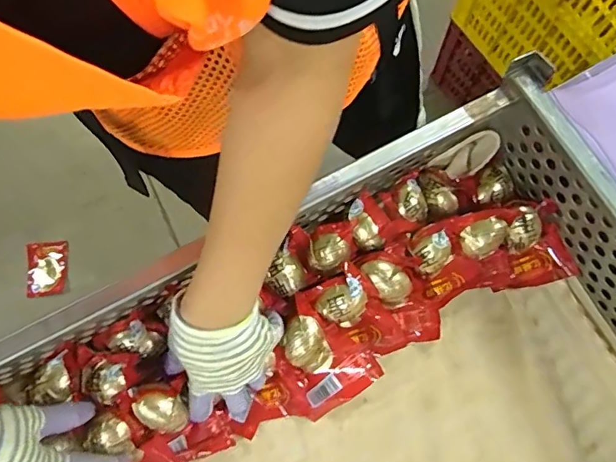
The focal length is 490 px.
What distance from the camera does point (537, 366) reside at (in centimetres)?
52.1

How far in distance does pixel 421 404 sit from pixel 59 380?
14.39 inches

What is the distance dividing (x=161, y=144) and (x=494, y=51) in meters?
0.932

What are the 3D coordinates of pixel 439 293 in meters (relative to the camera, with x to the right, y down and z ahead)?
(0.144, 0.069, 0.538)

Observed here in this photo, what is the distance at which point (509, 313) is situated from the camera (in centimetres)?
53.5

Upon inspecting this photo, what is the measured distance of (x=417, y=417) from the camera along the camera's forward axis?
20.30 inches

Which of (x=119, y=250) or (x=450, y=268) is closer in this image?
(x=450, y=268)

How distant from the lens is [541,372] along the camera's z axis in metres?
0.519

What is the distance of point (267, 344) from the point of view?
1.447ft

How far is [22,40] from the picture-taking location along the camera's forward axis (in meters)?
0.170

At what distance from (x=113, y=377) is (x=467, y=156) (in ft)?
1.438

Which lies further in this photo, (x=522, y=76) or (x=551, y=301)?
(x=551, y=301)

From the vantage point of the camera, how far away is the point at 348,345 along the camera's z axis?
0.505m

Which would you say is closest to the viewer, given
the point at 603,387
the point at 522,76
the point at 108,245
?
the point at 522,76

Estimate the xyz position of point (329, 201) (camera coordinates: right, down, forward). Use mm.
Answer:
(23, -31, 517)

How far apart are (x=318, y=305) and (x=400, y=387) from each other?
0.129m

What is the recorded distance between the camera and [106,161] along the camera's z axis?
1481 mm

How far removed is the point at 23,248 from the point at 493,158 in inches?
48.82

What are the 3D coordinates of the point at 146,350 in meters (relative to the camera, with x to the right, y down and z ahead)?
(-0.160, 0.120, 0.494)

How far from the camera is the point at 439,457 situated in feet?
1.646

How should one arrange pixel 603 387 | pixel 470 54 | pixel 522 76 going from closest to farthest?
pixel 522 76
pixel 603 387
pixel 470 54

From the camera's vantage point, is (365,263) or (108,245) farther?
(108,245)

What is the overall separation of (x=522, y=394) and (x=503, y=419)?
3.4 centimetres
